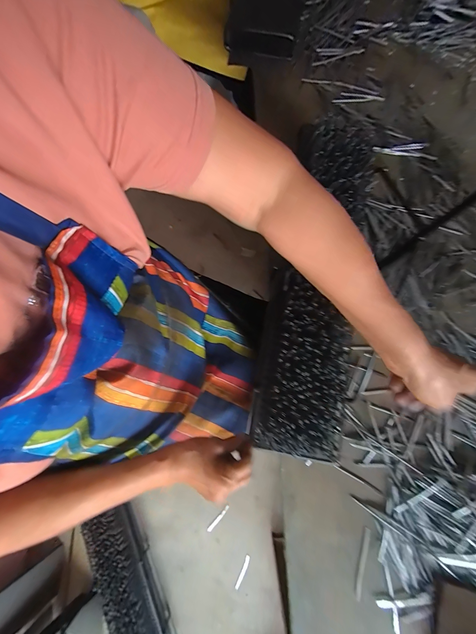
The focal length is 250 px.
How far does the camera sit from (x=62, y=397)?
218 mm

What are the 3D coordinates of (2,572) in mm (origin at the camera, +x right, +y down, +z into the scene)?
(-673, 729, 727)

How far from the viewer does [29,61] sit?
12.2 cm

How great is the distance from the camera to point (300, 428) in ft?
1.22

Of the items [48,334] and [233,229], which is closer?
[48,334]

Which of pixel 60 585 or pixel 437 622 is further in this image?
pixel 60 585

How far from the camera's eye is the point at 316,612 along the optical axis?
0.42 meters

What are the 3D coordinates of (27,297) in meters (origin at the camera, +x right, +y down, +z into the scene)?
(-0.142, -0.013, 0.172)

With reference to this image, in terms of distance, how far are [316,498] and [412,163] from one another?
2.488 ft

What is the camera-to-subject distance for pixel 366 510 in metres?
0.46

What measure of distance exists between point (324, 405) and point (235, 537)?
32.84 inches

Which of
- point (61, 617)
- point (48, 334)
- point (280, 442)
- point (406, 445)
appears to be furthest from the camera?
point (61, 617)

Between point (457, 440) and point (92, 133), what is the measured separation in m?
0.69

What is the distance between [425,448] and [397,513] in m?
0.12

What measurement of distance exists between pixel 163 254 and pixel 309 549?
0.57 metres

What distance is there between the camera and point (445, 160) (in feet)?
2.04

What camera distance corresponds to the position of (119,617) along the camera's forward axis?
0.73 m

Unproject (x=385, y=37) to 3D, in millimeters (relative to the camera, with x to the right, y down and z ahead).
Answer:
(373, -705, 642)

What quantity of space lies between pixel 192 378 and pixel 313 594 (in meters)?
0.41

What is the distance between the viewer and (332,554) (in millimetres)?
441

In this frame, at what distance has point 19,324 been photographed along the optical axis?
6.85 inches

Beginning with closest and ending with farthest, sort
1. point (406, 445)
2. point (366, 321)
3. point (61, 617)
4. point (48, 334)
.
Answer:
point (48, 334)
point (366, 321)
point (406, 445)
point (61, 617)

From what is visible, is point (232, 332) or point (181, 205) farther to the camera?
point (181, 205)
